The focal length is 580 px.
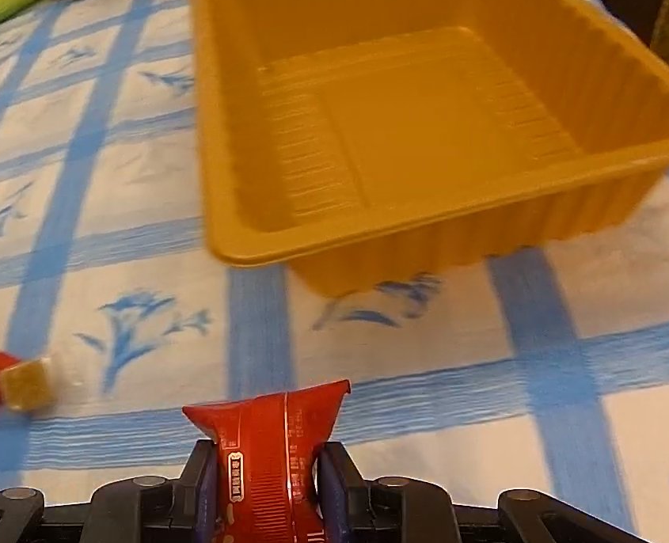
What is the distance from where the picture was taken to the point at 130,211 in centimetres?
32.3

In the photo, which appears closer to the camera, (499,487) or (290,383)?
(499,487)

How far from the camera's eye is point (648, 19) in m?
1.859

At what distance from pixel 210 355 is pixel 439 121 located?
0.190 metres

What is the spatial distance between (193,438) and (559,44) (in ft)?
0.928

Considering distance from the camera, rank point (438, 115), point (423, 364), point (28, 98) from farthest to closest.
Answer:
point (28, 98)
point (438, 115)
point (423, 364)

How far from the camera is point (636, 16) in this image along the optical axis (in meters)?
1.885

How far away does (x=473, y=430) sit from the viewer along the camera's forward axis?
0.213 m

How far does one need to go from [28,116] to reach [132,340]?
283 mm

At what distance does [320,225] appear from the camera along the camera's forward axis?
0.199 metres

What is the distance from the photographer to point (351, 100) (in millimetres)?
362

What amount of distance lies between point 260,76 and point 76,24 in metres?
0.296

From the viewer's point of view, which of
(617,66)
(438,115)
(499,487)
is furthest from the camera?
(438,115)

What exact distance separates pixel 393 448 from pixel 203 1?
0.972 ft

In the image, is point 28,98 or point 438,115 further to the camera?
point 28,98

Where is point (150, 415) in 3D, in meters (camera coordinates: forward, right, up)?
(0.235, -0.076, -0.060)

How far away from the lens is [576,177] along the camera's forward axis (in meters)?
0.198

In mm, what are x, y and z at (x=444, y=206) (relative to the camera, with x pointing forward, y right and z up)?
(198, 37, 22)

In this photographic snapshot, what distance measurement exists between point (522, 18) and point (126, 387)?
312mm

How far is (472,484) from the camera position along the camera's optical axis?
199 mm

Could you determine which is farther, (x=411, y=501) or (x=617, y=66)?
(x=617, y=66)

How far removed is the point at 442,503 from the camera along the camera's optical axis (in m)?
0.087

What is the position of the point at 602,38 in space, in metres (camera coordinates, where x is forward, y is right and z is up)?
(0.269, 0.141, 0.121)
